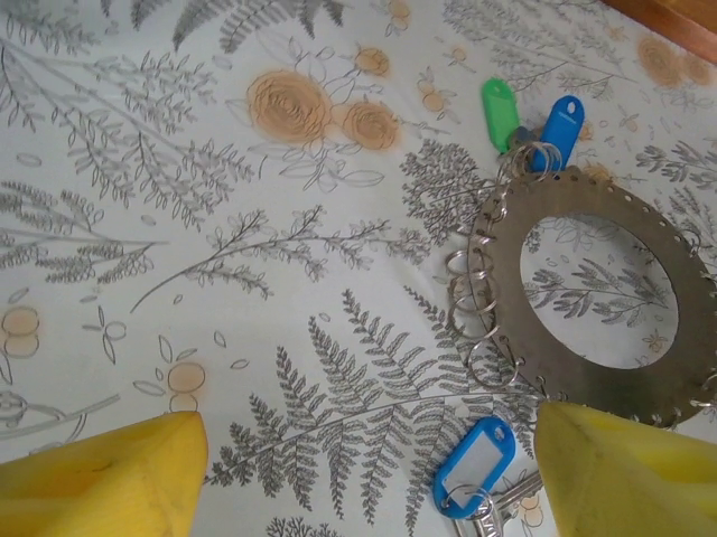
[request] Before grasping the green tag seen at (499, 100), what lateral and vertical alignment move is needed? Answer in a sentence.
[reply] Before approaching the green tag seen at (499, 100), the arm must first move 7.6 centimetres to the right and 5.0 centimetres up.
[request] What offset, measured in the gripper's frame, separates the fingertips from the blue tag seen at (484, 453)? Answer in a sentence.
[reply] Expressed in the hand's own frame, the displacement to the blue tag seen at (484, 453) is 5.1 centimetres to the right, 8.3 centimetres down and 6.6 centimetres forward.
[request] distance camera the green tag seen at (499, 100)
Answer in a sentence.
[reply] From the viewpoint of this photo, the green tag seen at (499, 100) is 25.1 centimetres away.
